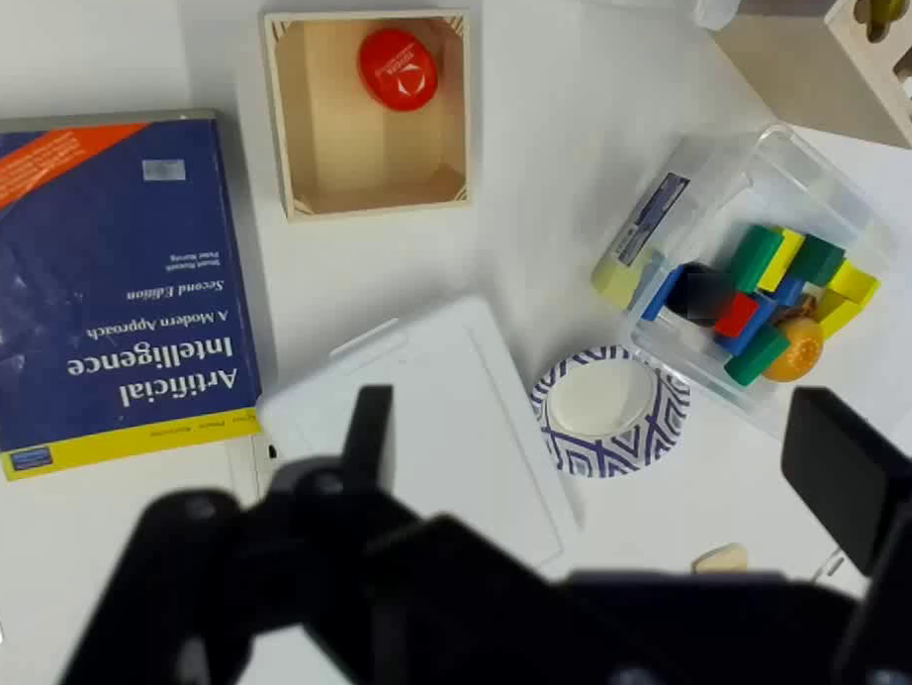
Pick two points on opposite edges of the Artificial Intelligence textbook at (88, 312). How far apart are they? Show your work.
Real span: about 24.4 cm
Edges: (56, 117), (113, 459)
Apparent span = sqrt((113 - 56)^2 + (459 - 117)^2) = 347 px
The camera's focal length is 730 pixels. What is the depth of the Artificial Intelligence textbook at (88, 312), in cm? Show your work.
Distance = focal length * real span / apparent span = 730 * 24.4 / 347 = 51.3 cm
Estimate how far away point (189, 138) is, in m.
0.470
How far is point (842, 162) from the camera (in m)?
0.684
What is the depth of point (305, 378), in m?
0.557
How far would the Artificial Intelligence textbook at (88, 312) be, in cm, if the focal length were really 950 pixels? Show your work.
Distance = focal length * real span / apparent span = 950 * 24.4 / 347 = 66.8 cm
